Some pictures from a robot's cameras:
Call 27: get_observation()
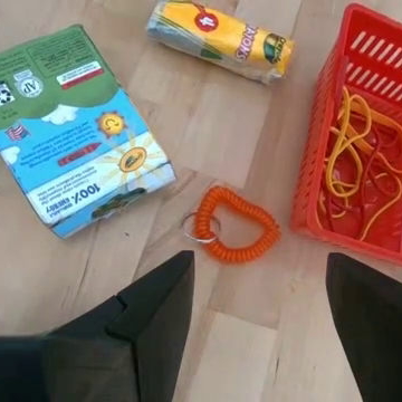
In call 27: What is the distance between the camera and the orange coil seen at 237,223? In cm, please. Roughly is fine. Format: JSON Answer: {"answer_cm": 23}
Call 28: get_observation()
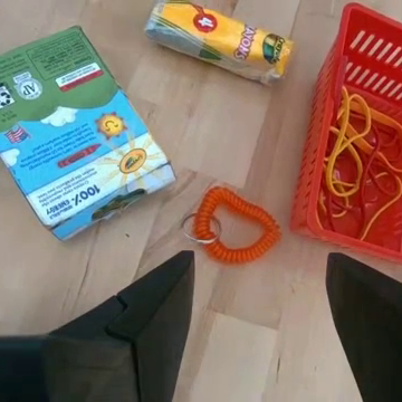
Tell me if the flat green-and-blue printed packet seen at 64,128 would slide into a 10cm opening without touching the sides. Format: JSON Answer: {"answer": true}
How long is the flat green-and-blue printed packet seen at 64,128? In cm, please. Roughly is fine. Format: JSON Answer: {"answer_cm": 10}
